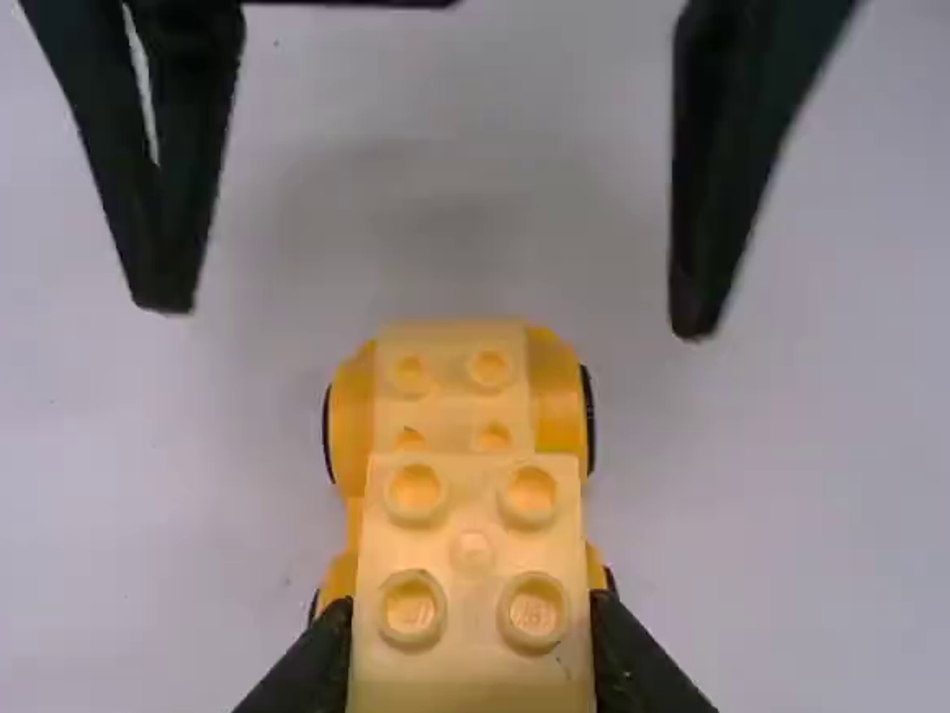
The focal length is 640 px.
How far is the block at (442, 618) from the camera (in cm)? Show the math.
Real size ≈ 3.2 cm
Endpoints: (354, 618), (587, 618)
Size in pixels = 587 - 354 = 233 px
Depth = focal length * real size / size in pixels = 640 * 3.2 / 233 = 8.8 cm
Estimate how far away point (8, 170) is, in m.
0.227
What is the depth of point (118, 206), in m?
0.106
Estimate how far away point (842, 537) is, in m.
0.151
